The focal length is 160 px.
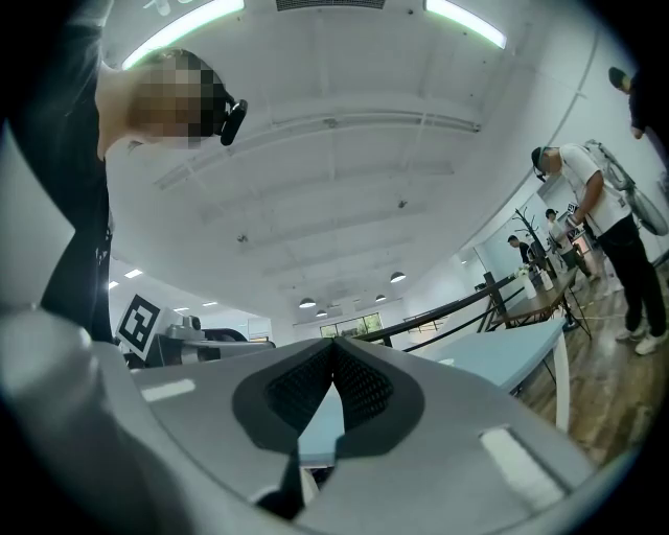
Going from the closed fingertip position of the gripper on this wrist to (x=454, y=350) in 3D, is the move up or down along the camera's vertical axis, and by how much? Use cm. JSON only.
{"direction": "down", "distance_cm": 53.6}

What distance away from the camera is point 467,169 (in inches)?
99.01

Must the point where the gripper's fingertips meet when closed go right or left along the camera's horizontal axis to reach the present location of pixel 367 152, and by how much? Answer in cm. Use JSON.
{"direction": "right", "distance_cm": 56.3}

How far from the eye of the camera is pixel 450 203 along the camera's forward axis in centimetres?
336.3

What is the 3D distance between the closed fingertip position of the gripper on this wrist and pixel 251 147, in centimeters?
259.7

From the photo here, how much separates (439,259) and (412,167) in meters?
2.935

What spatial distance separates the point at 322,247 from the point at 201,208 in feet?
10.582

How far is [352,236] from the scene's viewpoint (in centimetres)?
459.8

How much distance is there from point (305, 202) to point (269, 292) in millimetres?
3983

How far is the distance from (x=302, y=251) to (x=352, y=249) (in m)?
1.656

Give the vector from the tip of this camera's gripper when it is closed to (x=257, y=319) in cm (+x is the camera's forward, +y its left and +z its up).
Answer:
(570.9, 313.1, -228.5)

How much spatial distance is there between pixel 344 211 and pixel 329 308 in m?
4.941

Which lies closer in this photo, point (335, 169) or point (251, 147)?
point (251, 147)

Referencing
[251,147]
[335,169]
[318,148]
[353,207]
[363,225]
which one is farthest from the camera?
[363,225]

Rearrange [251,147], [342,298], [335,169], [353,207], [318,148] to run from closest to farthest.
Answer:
[251,147] < [318,148] < [335,169] < [353,207] < [342,298]

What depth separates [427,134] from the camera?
2.155m

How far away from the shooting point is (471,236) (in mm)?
3004

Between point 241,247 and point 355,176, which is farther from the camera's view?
point 241,247

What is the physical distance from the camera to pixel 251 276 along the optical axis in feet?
15.125

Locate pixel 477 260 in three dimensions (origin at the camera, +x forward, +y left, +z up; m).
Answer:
(4.193, -4.656, 0.020)

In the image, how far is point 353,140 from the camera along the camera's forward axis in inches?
85.73

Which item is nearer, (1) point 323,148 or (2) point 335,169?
(1) point 323,148

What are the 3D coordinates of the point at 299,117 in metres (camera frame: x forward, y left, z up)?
(1.571, 0.455, 1.822)

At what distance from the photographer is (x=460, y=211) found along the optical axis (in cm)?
312.1

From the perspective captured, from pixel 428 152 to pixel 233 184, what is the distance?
3.687 meters

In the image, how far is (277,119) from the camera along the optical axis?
1524mm

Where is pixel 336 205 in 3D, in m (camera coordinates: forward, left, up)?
(3.429, -0.013, 1.254)
